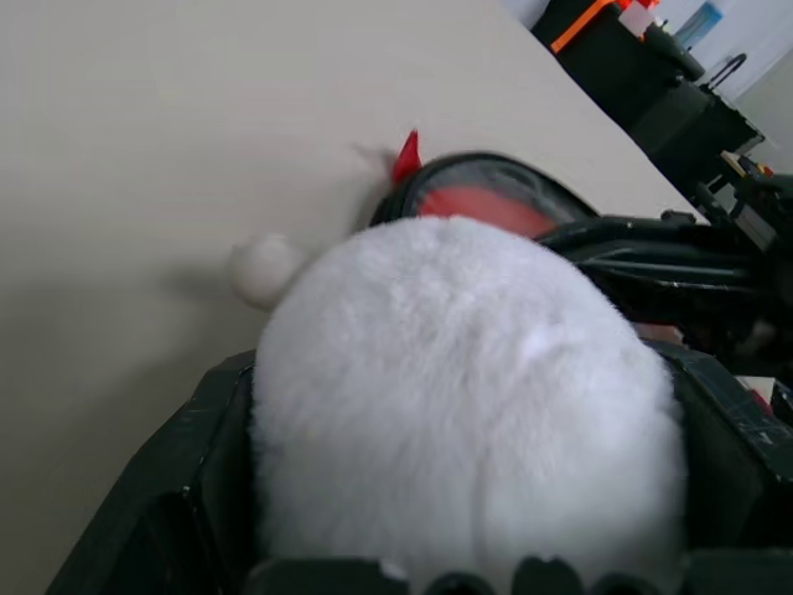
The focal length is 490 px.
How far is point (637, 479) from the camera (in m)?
0.07
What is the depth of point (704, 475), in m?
0.07
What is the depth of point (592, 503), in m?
0.06
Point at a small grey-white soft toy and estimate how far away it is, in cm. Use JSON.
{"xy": [464, 414], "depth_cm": 6.5}
